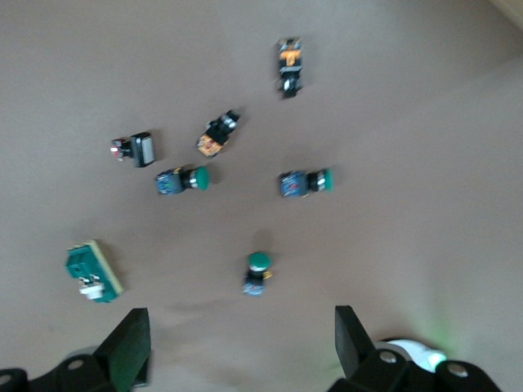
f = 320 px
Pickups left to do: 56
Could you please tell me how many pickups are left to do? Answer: There are 56 pickups left to do.
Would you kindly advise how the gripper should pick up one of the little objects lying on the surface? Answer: Please close the fingers slowly around its sides and grip it gently, so that it isn't crushed or knocked away.
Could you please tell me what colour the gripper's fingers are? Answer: The gripper's fingers are black.
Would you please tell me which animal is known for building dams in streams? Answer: The beaver is known for building dams in streams.
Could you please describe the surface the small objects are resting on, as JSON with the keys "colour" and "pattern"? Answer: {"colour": "greyish beige", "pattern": "plain"}
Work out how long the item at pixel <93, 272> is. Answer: Around 12.1 cm.
